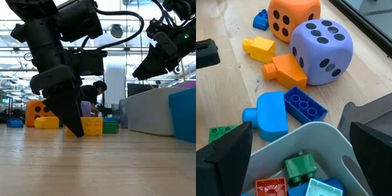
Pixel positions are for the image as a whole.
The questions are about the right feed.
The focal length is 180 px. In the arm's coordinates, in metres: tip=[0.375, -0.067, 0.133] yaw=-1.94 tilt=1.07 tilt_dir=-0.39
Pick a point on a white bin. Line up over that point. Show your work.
White bin: pixel (315, 138)
Spot straight below the gripper: (293, 176)
Error right in the image ≈ 0.023 m
Error up in the image ≈ 0.032 m
Image right, in the arm's axes = (cos(yaw), sin(yaw)) = (cos(-1.94), sin(-1.94)) = (-0.361, -0.933)
Image up, in the arm's axes = (-sin(yaw), cos(yaw)) = (0.933, -0.361)
Move = error right * image right + error up * image up = 0.023 * (-0.361, -0.933) + 0.032 * (0.933, -0.361) = (0.022, -0.033) m
New position = tip + move = (0.375, -0.067) + (0.022, -0.033) = (0.397, -0.100) m
Length of the move = sqrt(0.022^2 + (-0.033)^2) = 0.040 m
Lined up before the move (within 0.02 m)? 0.040 >= 0.02, so no
